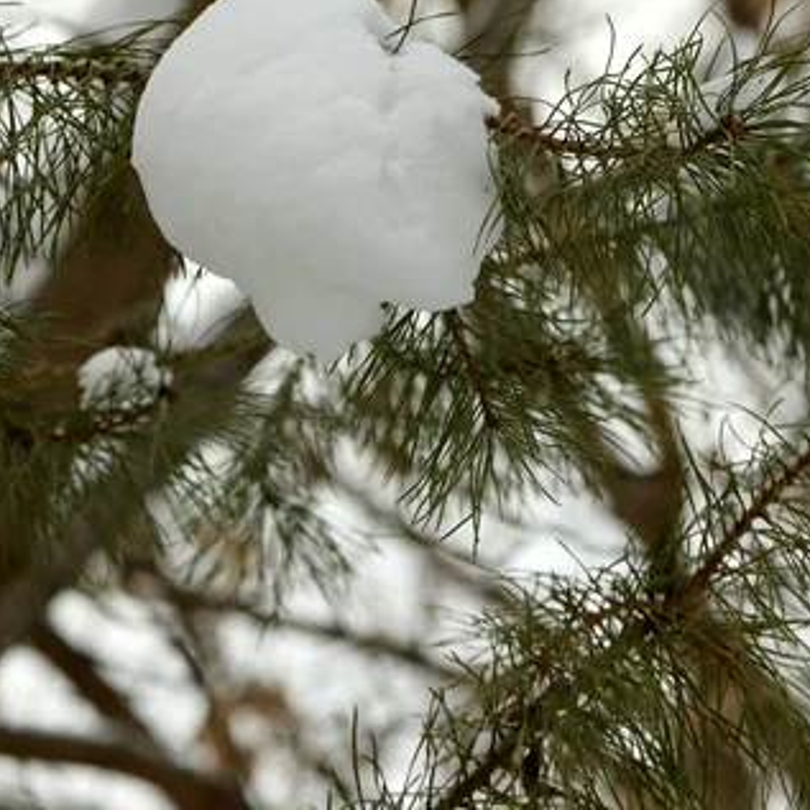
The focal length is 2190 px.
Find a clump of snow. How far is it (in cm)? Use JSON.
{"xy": [318, 159], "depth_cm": 82.7}
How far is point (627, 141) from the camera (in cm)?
86.8
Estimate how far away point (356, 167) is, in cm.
82.5
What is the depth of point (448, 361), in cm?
101.4
